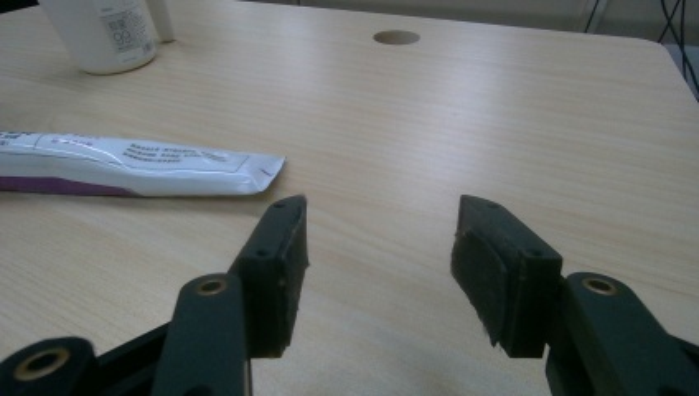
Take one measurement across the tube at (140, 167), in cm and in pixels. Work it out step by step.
Real size: about 3.0 cm
Opposite edges: (140, 195), (142, 140)
Size in pixels = sqrt((142 - 140)^2 + (195 - 140)^2) = 55 px
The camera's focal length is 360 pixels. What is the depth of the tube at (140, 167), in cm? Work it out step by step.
Distance = focal length * real size / size in pixels = 360 * 3.0 / 55 = 19.6 cm
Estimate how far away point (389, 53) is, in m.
0.346
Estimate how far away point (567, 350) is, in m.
0.065
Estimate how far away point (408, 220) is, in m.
0.177
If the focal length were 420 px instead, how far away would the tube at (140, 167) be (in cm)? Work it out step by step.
Distance = focal length * real size / size in pixels = 420 * 3.0 / 55 = 22.9 cm
